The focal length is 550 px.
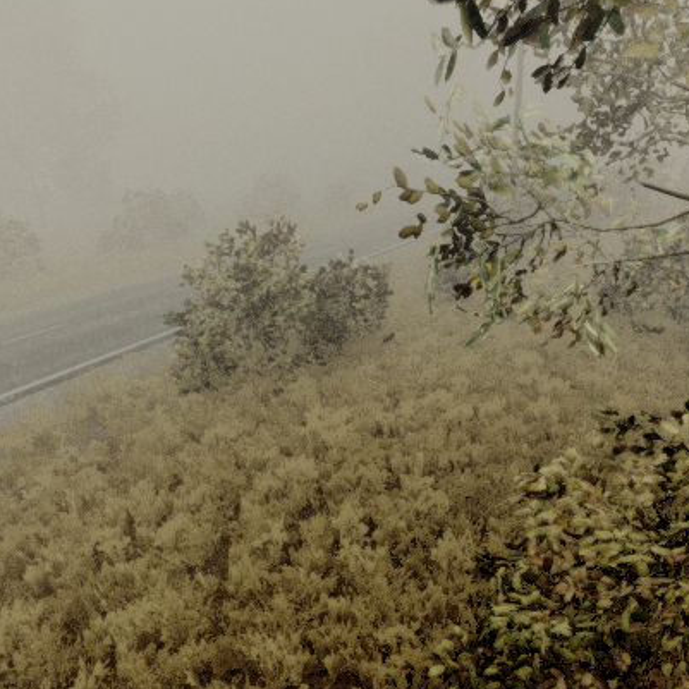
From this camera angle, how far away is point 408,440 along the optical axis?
8.88m

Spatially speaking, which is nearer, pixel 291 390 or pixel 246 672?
pixel 246 672

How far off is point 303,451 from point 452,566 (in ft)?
12.1

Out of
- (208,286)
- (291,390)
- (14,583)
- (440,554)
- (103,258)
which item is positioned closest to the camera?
(440,554)

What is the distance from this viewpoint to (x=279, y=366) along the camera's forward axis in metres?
12.9

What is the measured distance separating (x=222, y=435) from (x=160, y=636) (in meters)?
4.14

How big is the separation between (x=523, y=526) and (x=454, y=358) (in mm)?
8616

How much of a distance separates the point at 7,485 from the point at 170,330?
25.4ft

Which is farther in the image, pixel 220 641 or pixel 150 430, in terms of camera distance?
pixel 150 430

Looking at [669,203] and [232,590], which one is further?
[669,203]

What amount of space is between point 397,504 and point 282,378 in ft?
18.3

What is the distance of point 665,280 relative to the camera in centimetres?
1235

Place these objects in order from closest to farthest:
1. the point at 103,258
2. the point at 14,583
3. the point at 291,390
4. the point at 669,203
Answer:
the point at 14,583 < the point at 291,390 < the point at 103,258 < the point at 669,203

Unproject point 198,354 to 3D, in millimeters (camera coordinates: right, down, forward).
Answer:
(-3009, 272, 11743)

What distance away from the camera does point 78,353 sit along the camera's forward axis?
49.2 feet

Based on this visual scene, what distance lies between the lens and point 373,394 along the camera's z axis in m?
10.9

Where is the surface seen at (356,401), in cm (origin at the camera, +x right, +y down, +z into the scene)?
(26, 115, 1076)

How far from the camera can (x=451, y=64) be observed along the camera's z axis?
2.30 metres

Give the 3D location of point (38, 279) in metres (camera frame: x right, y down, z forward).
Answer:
(-13.52, -2.75, 25.91)

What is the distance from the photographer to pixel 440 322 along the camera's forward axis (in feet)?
47.6

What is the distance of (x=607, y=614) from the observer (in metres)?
3.43

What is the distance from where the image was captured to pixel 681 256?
11965 mm
